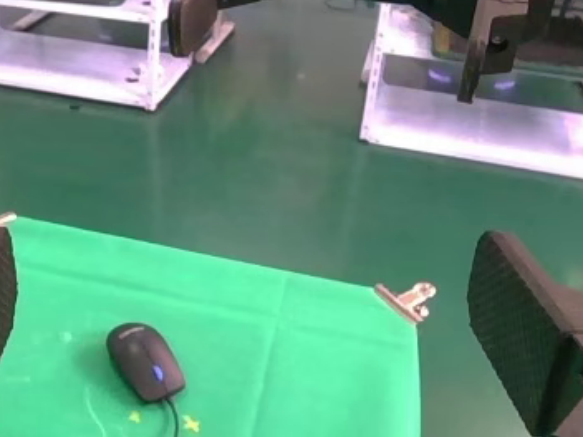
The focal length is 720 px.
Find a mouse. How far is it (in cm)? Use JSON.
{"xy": [146, 363], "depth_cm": 72.7}
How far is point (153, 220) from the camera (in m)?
2.199
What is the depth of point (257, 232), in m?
2.170
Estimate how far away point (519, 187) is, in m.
2.450
